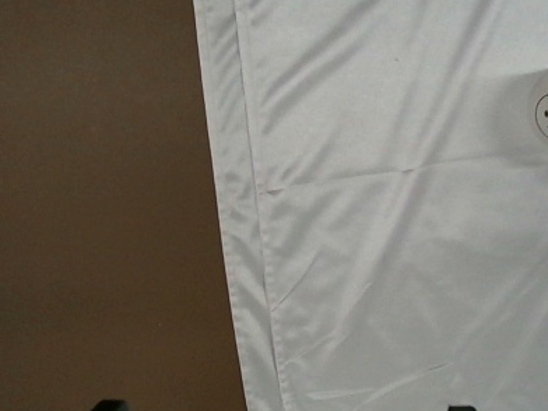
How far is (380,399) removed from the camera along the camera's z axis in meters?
0.619

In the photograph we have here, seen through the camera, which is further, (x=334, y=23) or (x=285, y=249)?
(x=285, y=249)

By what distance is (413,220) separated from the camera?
0.581 m

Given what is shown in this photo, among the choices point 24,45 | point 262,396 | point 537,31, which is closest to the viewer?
point 537,31

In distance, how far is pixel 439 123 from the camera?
56.2cm

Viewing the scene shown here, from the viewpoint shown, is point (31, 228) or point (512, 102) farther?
point (31, 228)

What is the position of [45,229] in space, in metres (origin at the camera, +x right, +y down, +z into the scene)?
(-0.248, 0.027, 0.615)

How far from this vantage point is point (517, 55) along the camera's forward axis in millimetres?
544

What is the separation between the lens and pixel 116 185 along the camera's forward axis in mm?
601

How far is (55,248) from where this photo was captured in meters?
0.618

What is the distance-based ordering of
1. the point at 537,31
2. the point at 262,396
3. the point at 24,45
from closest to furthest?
the point at 537,31, the point at 24,45, the point at 262,396

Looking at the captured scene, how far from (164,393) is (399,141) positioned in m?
0.394

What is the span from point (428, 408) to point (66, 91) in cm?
53.5

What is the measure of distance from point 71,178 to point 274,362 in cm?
30.2

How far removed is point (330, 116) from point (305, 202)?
0.094 metres

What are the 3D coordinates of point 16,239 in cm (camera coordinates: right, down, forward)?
(-28.2, 3.8, 61.9)

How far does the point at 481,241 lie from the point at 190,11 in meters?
0.391

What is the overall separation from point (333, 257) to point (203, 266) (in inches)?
5.68

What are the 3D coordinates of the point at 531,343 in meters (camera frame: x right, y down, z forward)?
(0.297, 0.159, 0.593)

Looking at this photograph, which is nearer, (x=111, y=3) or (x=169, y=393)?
(x=111, y=3)

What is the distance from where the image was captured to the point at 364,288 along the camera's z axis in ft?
1.961

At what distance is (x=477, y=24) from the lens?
542mm

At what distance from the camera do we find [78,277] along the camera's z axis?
0.622 m
